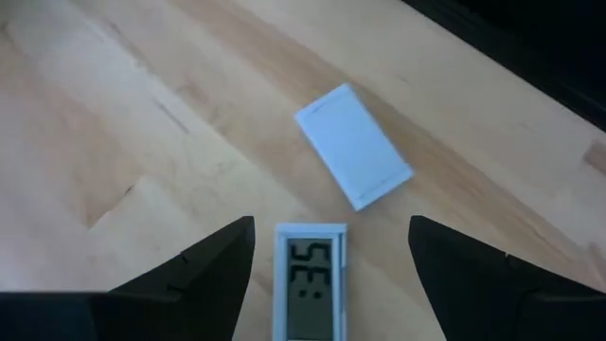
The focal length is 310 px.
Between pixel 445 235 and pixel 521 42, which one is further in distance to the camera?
pixel 521 42

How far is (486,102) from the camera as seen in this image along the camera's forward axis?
0.173 meters

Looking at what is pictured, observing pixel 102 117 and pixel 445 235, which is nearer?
pixel 445 235

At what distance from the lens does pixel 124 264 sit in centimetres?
16.4

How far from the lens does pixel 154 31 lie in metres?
0.194

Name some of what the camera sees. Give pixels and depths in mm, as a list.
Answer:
- digit display (310, 285): 145 mm
- plain white block (352, 145): 155 mm

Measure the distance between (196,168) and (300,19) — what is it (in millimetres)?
111

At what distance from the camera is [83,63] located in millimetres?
192

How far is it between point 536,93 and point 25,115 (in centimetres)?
30.5

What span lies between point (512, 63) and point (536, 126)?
0.039 metres

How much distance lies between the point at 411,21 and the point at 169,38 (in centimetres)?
15.1

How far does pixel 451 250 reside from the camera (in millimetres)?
81

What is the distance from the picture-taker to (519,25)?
0.593 ft

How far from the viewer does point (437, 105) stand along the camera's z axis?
174 millimetres

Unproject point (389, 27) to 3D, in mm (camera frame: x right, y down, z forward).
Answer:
(51, -89, 186)

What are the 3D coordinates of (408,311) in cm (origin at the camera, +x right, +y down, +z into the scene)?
(5.1, 6.9, 15.2)

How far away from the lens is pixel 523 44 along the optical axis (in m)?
0.178
